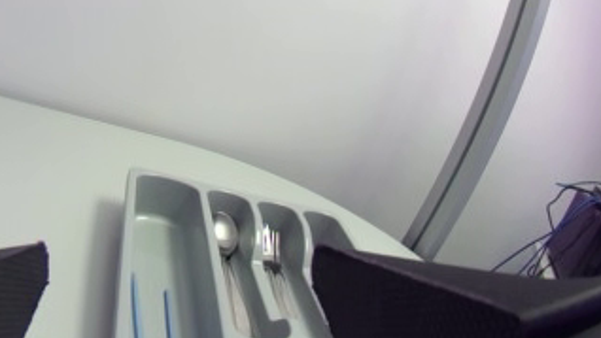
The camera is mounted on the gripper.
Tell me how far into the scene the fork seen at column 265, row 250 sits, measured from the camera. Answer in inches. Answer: approx. 20.3 inches
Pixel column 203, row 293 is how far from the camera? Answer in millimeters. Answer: approx. 379 millimeters
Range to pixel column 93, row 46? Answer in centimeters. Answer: approx. 64.2 centimeters
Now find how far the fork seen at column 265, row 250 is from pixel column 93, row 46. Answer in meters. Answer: approx. 0.449 meters
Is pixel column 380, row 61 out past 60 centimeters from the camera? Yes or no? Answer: yes
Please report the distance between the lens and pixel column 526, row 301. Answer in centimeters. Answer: approx. 5.2 centimeters
